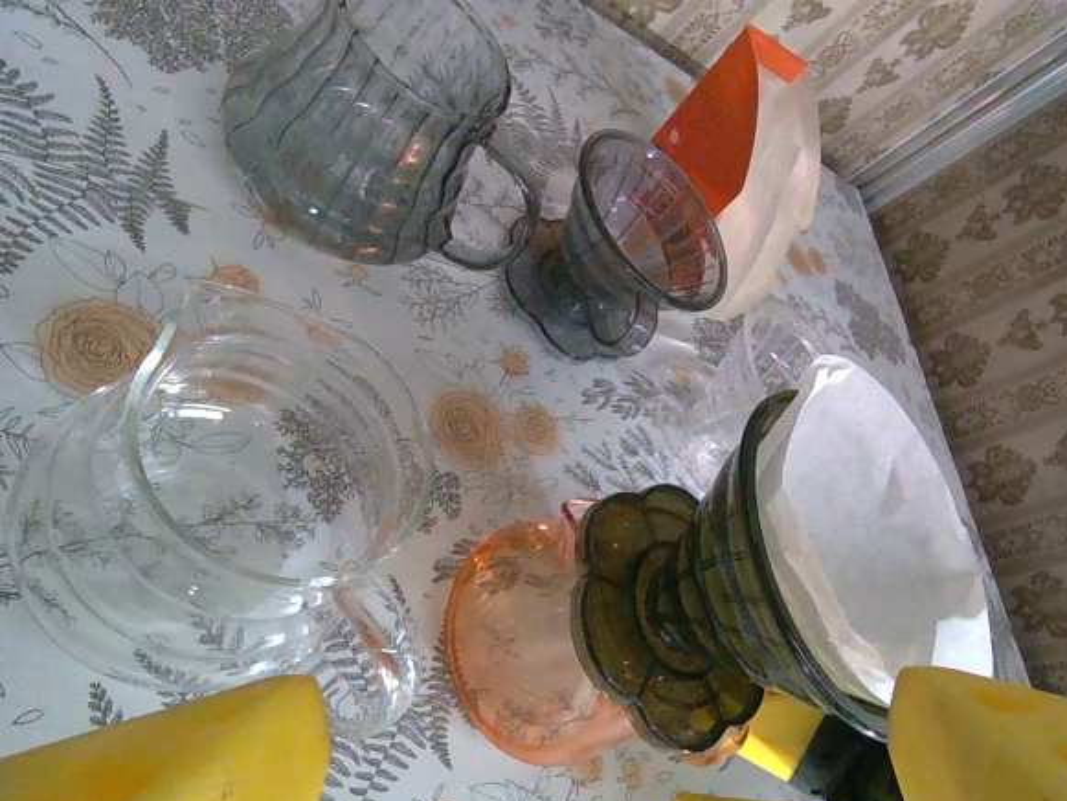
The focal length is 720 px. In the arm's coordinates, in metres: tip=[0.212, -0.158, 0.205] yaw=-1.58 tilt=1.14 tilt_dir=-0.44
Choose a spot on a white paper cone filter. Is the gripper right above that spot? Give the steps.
White paper cone filter: at (864, 531)
Spot straight below the gripper: (194, 788)
Gap right in the picture ~ 0.127 m
Gap up in the picture ~ 0.064 m
Picture right, in the arm's axes = (cos(yaw), sin(yaw)) = (cos(-1.58), sin(-1.58)) = (-0.009, -1.000)
Picture up, in the arm's axes = (-sin(yaw), cos(yaw)) = (1.000, -0.009)
Move = gap right * picture right + gap up * picture up = 0.127 * (-0.009, -1.000) + 0.064 * (1.000, -0.009) = (0.063, -0.128) m
Target = tip + move = (0.212, -0.158) + (0.063, -0.128) = (0.275, -0.286) m
Length of the move = sqrt(0.063**2 + (-0.128)**2) = 0.143 m
Lined up (within 0.02 m)? 0.143 >= 0.02, so no
